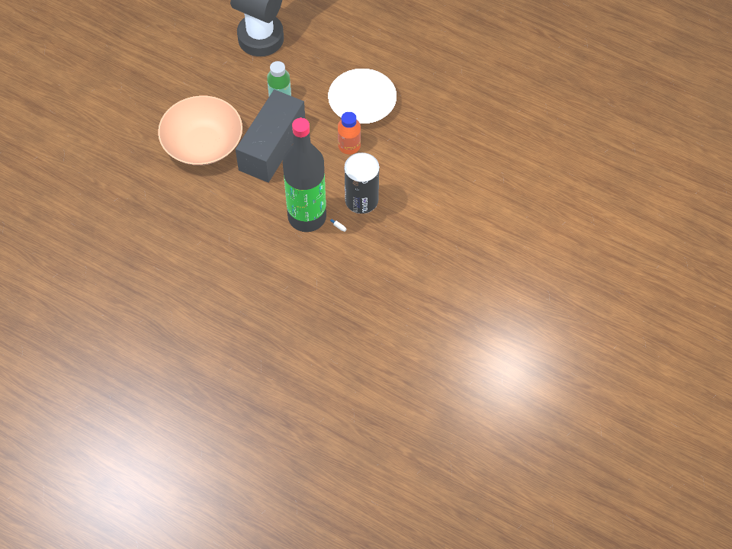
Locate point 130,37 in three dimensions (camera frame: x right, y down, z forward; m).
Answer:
(-0.502, -0.506, 2.680)

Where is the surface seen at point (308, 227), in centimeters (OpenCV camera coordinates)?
(-11.2, -9.1, 243.1)

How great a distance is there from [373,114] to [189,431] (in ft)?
2.523

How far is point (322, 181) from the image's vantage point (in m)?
2.331

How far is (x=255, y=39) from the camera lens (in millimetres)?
2635

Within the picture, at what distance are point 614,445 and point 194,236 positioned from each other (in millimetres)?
886

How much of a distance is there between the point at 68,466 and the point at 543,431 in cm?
84.4

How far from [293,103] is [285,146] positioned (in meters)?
0.088

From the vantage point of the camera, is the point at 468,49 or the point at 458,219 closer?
the point at 458,219

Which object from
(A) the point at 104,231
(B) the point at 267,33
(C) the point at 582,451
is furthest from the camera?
(B) the point at 267,33

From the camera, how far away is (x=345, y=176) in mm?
2384

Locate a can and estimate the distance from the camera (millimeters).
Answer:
(361, 183), 2368 millimeters

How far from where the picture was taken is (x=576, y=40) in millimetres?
2681

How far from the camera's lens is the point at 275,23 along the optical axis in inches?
104.57

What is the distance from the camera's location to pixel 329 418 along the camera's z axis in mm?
2255

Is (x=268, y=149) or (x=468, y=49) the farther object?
(x=468, y=49)

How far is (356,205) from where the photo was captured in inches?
96.02

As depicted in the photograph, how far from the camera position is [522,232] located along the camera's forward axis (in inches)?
96.37
